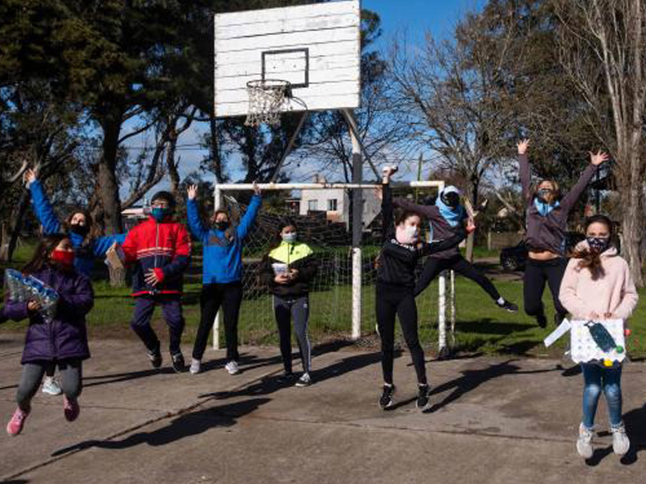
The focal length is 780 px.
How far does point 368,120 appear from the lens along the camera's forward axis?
34.2 meters

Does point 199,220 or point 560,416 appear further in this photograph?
point 199,220

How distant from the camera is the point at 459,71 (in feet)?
95.1

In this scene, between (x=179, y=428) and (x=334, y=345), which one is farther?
(x=334, y=345)

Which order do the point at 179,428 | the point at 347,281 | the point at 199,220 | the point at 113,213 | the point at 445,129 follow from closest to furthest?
the point at 179,428 → the point at 199,220 → the point at 347,281 → the point at 113,213 → the point at 445,129

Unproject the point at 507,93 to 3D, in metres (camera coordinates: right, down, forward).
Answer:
(6.84, -5.54, 29.12)

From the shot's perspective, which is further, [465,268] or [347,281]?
[347,281]

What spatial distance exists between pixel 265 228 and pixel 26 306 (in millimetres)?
6815

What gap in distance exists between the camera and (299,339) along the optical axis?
834cm

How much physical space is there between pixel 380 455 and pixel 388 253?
2016mm

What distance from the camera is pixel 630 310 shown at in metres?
5.41

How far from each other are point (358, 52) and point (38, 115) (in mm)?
18703

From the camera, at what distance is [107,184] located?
76.3ft

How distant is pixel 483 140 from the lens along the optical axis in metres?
29.1

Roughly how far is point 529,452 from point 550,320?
9.03 meters

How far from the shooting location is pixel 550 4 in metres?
28.1

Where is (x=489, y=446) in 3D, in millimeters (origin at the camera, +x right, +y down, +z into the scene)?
(1256, 1545, 5919)

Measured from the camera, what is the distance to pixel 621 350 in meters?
5.30

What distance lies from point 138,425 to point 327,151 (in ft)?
98.0

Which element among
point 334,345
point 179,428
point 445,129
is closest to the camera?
point 179,428

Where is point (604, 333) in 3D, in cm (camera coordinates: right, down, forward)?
(192, 63, 534)

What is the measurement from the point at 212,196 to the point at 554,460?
31.4 metres

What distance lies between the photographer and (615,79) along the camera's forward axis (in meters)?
23.7
